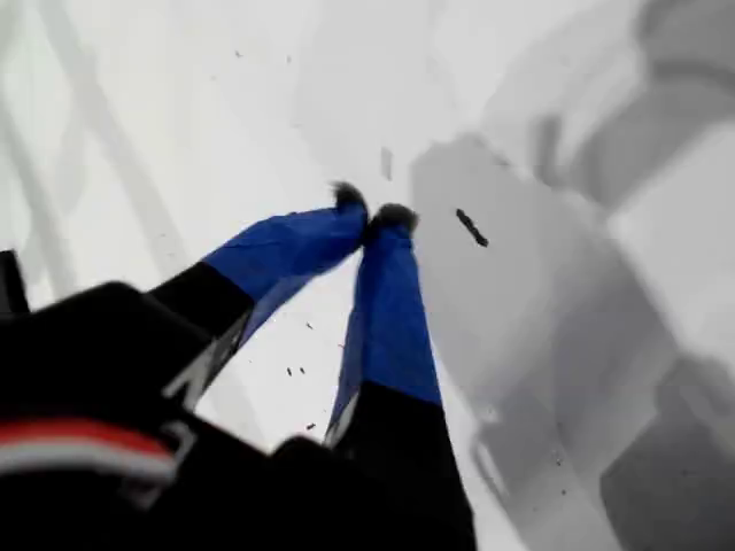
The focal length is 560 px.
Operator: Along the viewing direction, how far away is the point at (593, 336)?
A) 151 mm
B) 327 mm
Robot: A) 151 mm
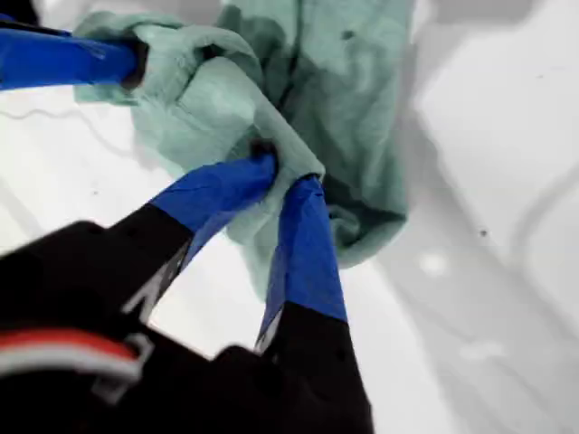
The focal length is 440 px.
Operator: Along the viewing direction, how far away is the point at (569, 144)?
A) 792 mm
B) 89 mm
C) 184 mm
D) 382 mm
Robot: C) 184 mm
